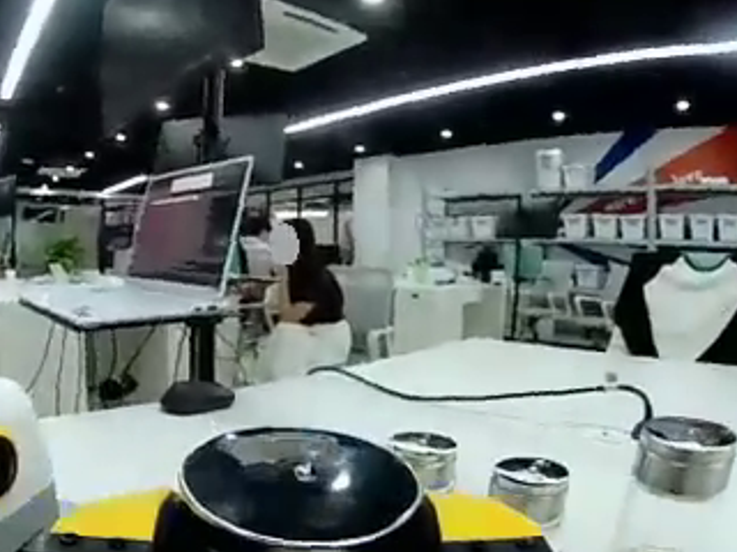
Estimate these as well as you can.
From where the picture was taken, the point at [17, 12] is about 250.4 centimeters away.
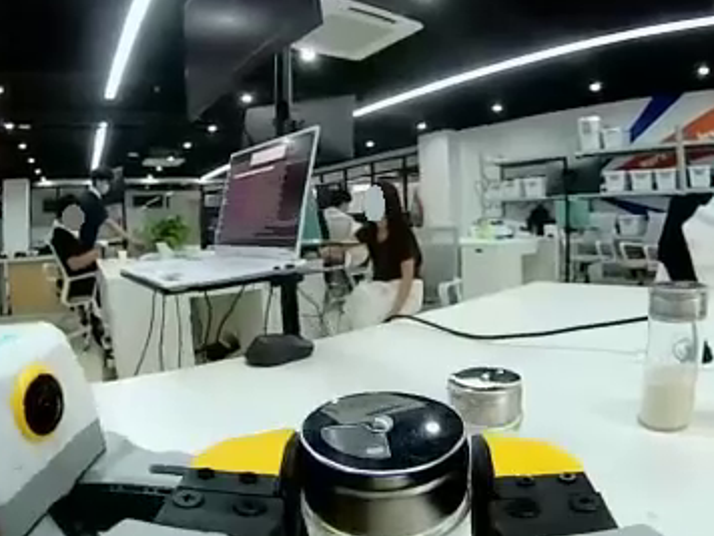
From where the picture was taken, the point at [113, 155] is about 530.3 centimeters away.
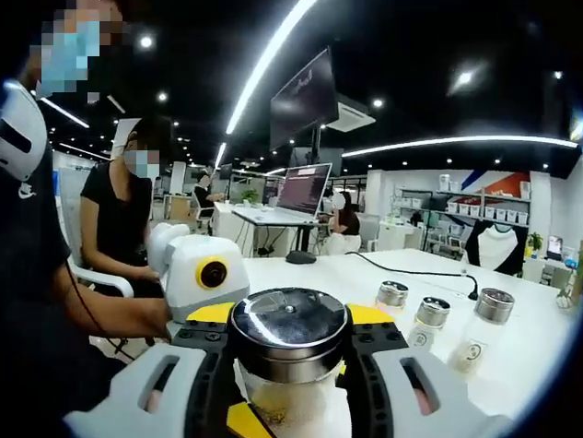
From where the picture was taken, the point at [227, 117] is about 389.7 centimeters away.
